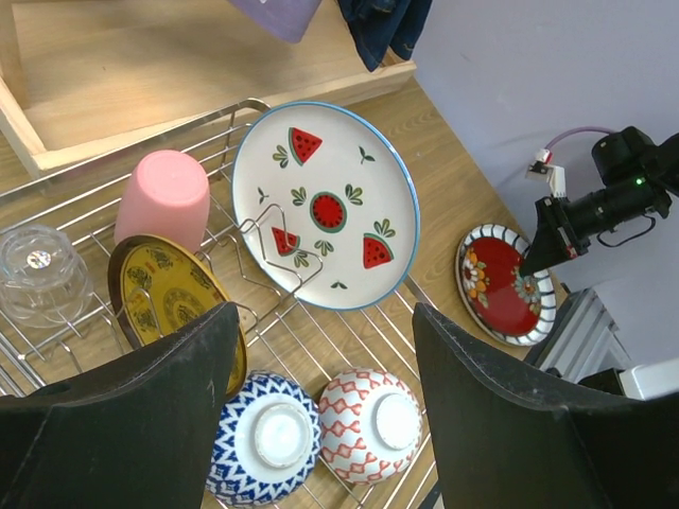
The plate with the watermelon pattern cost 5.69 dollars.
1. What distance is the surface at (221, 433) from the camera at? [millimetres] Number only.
329
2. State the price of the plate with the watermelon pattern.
5.69 dollars
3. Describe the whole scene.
A metal wire dish rack on a wooden surface holds plates, upside-down bowls, a pink cup and a clear glass. A wooden tray sits along the top, and on the right a black robotic gripper is next to a red decorated plate. Two dark gripper fingers reach in from the bottom of the view.
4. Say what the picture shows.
The picture shows a robot's view of a dish rack filled with colorful dishes, with another robotic arm near a red plate.
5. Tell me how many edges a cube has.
A cube has 12 edges.
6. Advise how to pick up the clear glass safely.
Grip it gently around the sides.
